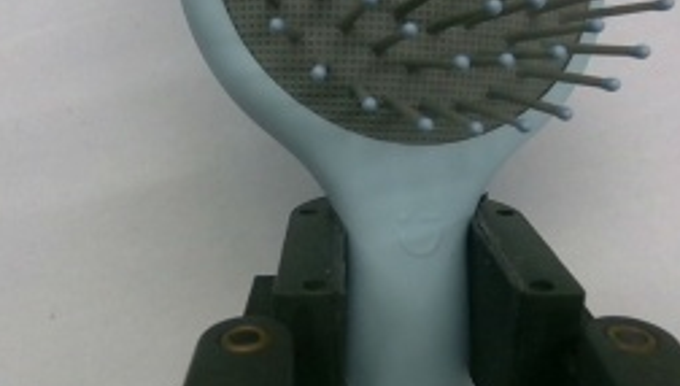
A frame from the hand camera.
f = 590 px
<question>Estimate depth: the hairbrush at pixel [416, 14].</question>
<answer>8.4 cm, roughly.</answer>
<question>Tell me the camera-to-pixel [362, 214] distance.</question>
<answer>Around 9.0 cm.</answer>
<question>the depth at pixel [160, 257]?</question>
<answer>The depth is 13.3 cm.</answer>
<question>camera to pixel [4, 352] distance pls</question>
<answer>Roughly 12.7 cm from the viewpoint.</answer>
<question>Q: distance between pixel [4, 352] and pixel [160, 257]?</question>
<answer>Looks like 3.9 cm.</answer>
